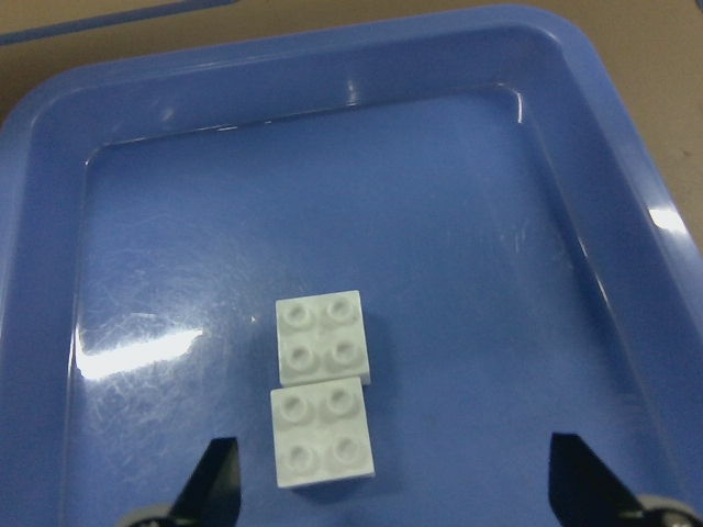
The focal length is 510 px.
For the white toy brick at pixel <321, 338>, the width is 3 cm.
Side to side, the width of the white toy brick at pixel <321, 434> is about 3 cm.
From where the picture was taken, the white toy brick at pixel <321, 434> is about 17 cm away.
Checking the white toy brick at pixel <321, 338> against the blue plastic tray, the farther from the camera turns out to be the blue plastic tray.
